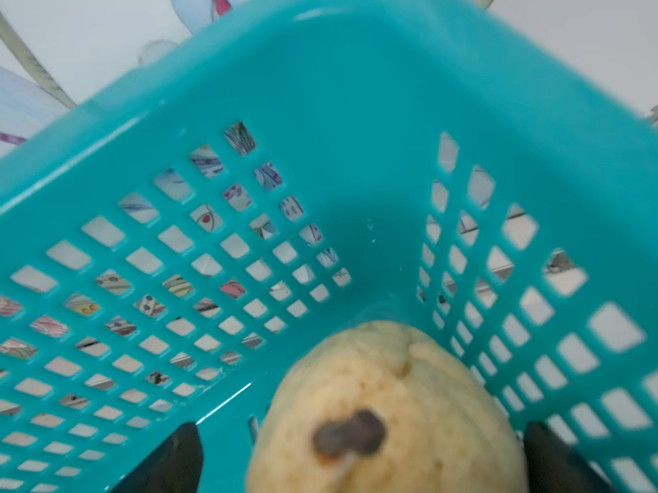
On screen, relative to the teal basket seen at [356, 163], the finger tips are lower.
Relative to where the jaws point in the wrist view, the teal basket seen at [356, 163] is 5.7 cm up.
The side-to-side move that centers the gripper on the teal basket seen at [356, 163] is 0.2 cm left.
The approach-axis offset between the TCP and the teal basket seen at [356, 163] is 4.6 cm.
